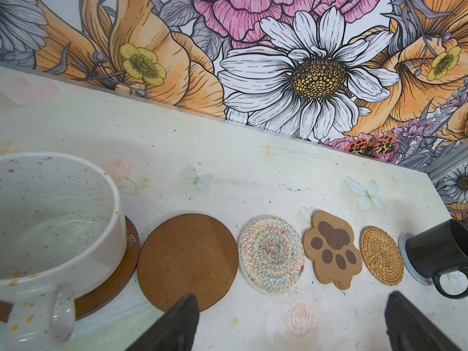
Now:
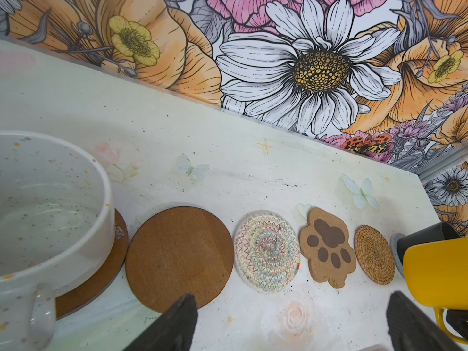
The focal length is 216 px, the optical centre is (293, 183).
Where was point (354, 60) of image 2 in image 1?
[350, 65]
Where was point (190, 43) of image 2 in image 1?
[192, 62]
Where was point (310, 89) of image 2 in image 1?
[309, 96]
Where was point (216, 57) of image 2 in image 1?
[217, 73]
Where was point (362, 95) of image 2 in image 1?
[361, 98]
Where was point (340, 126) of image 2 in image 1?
[342, 130]
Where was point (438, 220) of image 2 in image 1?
[448, 219]
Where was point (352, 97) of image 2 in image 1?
[352, 100]
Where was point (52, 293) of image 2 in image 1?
[71, 293]
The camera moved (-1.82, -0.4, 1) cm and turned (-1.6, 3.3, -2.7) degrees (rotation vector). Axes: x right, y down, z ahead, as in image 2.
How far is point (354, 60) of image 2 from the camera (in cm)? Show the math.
Match in image 1: (350, 65)
Lens distortion: small, but non-square pixels can throw off triangulation
Estimated depth ~ 38.4 cm
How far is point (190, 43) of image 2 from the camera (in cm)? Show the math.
Match in image 1: (192, 62)
Lens distortion: small, but non-square pixels can throw off triangulation
Estimated depth ~ 32.1 cm
